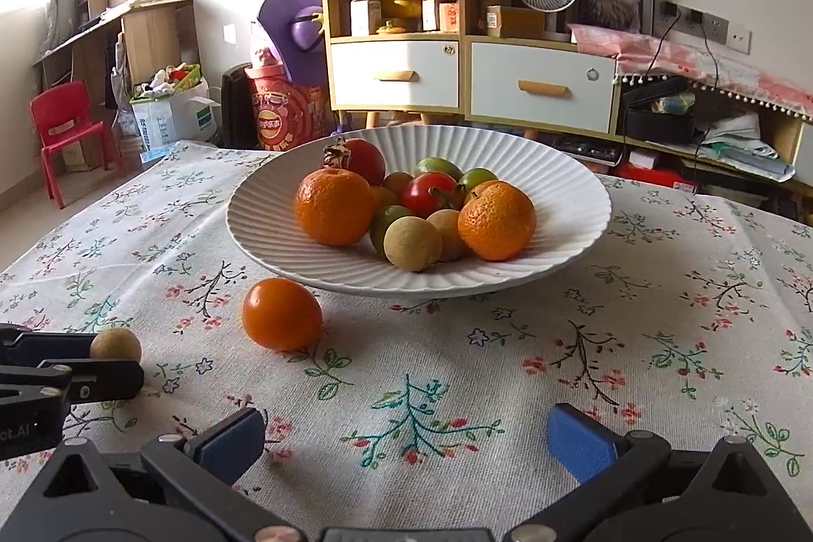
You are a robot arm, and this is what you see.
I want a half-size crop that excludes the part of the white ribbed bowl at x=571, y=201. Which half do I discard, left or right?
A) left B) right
B
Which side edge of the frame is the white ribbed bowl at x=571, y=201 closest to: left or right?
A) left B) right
B
